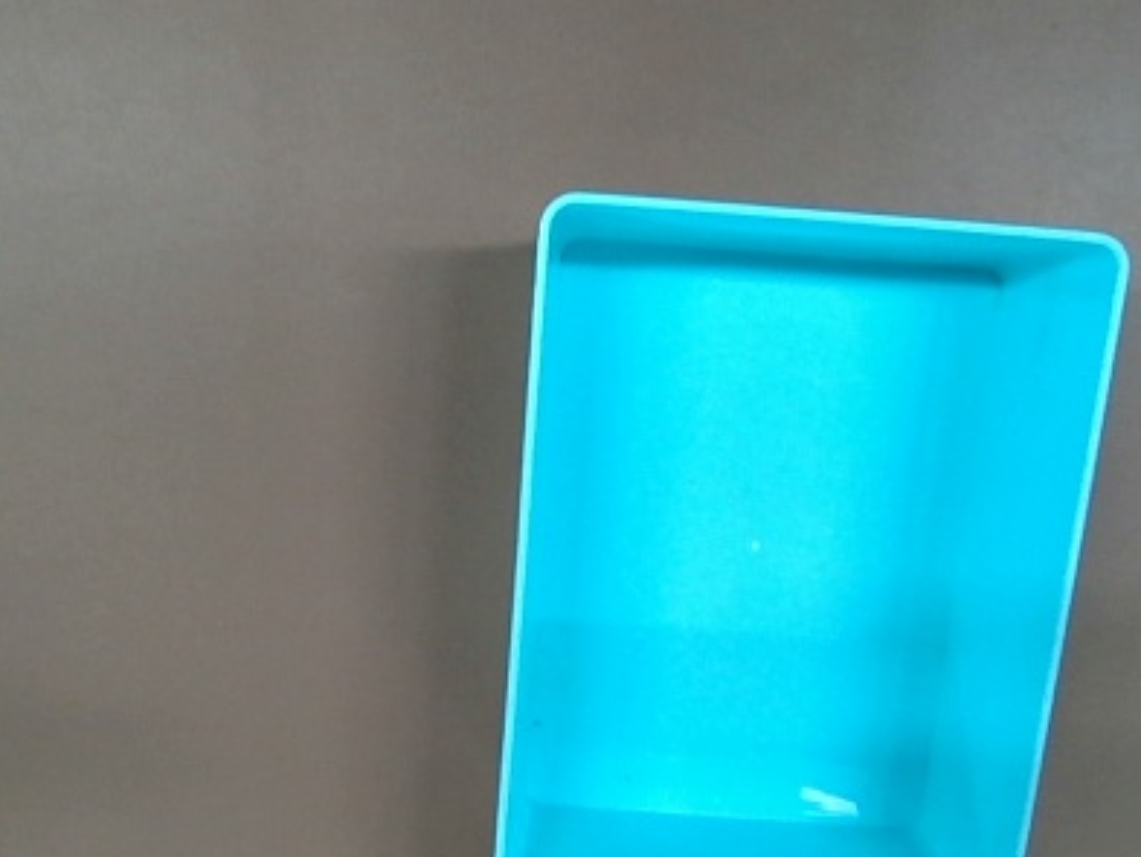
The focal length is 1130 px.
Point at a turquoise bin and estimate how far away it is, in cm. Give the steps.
Position in the image: (579, 582)
Endpoints: (518, 552), (1072, 591)
Span in pixels = sqrt((1072 - 518)**2 + (591 - 552)**2) = 555 px
Actual span ~ 25.9 cm
Depth = focal length * actual span / span in pixels = 1130 * 25.9 / 555 = 52.7 cm
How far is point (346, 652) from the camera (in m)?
0.59
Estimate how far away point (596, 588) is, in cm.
58.1
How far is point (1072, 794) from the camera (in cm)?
59.9
